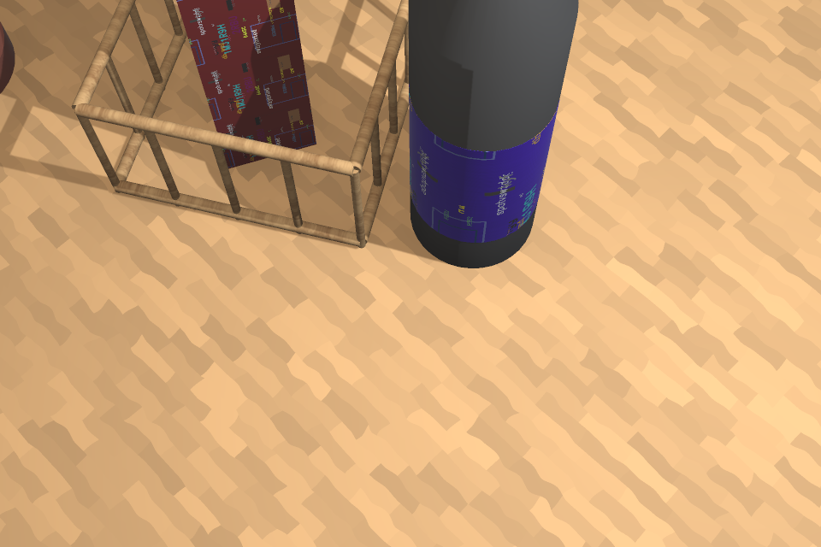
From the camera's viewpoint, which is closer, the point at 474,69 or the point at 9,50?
the point at 474,69

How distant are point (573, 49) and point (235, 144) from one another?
11.71 inches

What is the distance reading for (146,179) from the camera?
0.779 m

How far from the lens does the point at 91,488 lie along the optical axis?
684 mm

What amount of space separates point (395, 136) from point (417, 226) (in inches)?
3.18

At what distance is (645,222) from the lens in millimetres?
762

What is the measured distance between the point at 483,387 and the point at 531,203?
0.125 meters

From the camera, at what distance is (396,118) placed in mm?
765

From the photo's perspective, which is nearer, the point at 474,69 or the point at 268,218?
the point at 474,69

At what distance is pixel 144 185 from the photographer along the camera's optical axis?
76.6 centimetres

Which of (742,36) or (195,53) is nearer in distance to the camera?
(195,53)

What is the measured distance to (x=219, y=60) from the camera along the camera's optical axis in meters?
0.670

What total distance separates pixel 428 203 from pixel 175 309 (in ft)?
0.625

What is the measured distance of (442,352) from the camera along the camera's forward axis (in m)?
0.722

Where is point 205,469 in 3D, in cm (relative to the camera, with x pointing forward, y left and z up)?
(68.9, 13.1, -12.6)

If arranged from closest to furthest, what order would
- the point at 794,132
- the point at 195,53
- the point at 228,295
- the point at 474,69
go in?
the point at 474,69 → the point at 195,53 → the point at 228,295 → the point at 794,132

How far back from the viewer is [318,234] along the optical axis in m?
0.750

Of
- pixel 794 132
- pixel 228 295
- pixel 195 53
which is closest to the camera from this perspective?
pixel 195 53

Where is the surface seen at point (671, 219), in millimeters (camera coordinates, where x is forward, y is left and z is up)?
(763, -185, 39)

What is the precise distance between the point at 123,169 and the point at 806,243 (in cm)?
48.7

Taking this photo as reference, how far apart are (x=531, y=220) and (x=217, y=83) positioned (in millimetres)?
228

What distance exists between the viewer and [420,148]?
643mm

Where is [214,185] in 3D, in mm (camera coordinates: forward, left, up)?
(776, 142, 63)
